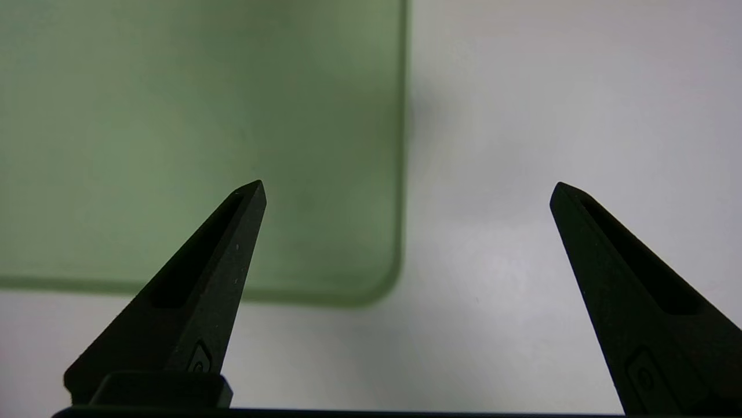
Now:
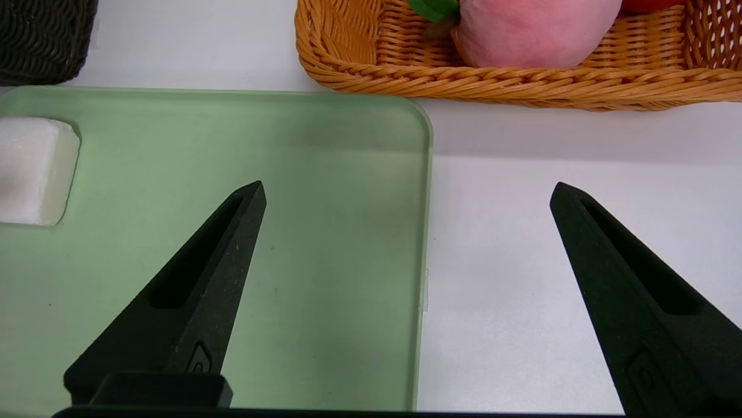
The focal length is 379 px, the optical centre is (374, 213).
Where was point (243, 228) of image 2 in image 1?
on the gripper
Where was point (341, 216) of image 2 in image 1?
[312, 35]
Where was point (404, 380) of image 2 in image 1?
[394, 214]
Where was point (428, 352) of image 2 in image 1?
[419, 184]
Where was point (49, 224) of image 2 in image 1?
out of view
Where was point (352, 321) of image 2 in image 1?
[335, 158]
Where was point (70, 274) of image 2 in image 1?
[7, 128]
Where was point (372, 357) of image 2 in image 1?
[359, 193]
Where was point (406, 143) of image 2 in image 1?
out of view
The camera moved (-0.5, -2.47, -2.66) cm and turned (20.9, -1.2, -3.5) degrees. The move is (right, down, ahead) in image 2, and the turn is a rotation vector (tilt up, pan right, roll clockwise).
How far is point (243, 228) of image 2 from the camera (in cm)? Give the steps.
In image 1: it moves with the camera, so can't triangulate
Depth by eye ~ 10.6 cm
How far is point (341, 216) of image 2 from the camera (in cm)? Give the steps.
In image 1: (312, 35)
Lens distortion: small
Corrected for the turn = (312, 35) rotated by (-20.9, 1.2, 3.5) degrees = (332, 182)
Parallax in y = 182 - 216 = -34 px
Pixels from centre = 182 - 213 = -31 px
Depth = (focal length * move down - pixels from centre * move ahead) / parallax = (379 * (-2.47) - (-31) * (-2.66)) / (-34) = (-936.13 - 82.46) / (-34) = -1018.59 / (-34) = 30.0 cm
